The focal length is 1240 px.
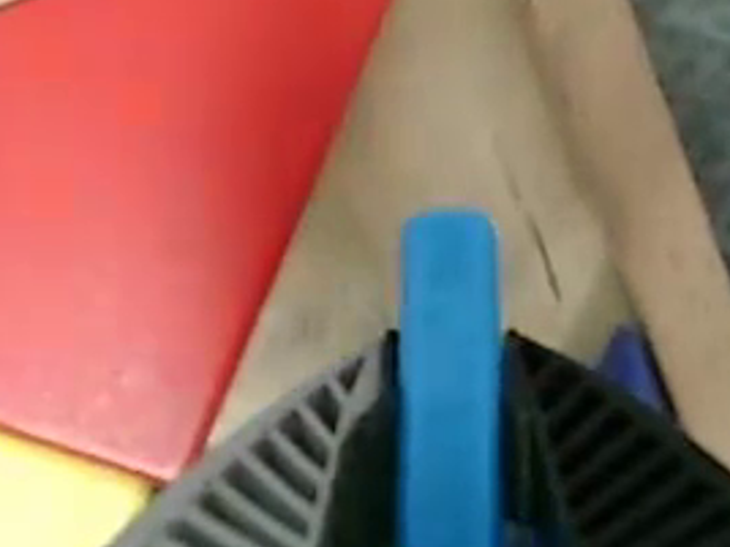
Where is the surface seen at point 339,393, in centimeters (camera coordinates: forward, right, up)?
(10.5, -0.2, -1.0)

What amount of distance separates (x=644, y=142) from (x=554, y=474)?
0.03 m

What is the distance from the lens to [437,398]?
103 millimetres

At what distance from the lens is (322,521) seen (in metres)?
0.10

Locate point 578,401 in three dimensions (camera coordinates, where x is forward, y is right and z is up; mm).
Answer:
(106, 18, -11)

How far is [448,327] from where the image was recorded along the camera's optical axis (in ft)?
0.34

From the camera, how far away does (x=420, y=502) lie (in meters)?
0.10

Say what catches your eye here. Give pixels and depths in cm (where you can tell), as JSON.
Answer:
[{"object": "red triangle", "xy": [39, 191]}, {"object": "square wooden tray", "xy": [595, 110], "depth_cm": 10.3}]

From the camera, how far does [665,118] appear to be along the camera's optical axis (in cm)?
10.2

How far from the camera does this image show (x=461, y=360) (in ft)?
0.34

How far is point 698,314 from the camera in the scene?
108 mm

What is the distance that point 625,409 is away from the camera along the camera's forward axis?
0.10m
